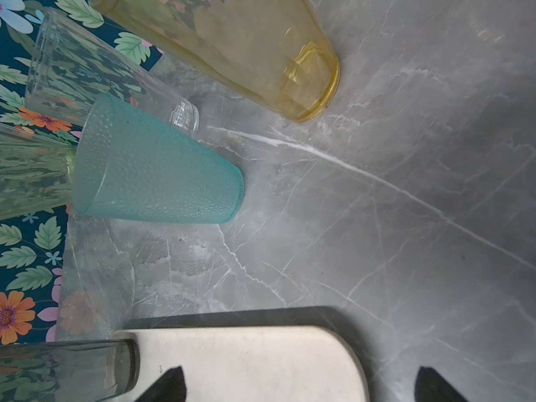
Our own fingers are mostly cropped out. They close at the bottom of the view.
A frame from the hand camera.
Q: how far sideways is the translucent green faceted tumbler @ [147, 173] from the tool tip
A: left by 9.8 cm
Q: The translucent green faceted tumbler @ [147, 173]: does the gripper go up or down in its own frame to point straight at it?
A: up
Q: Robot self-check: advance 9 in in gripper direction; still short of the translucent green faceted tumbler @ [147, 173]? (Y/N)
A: N
